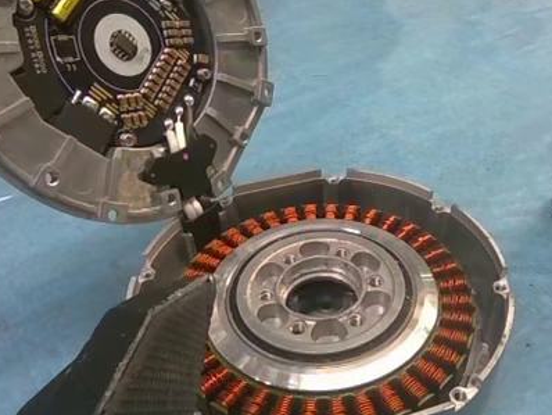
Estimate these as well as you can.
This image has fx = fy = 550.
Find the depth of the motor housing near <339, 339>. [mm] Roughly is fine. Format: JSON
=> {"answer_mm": 129}
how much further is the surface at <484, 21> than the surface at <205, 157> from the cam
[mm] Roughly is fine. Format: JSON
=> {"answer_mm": 219}
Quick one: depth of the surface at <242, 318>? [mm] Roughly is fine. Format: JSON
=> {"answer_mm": 132}
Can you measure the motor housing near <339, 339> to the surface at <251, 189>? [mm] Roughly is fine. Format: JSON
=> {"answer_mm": 55}
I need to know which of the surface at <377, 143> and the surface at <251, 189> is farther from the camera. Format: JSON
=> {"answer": "surface at <377, 143>"}
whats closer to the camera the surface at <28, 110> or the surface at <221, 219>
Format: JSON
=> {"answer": "surface at <28, 110>"}
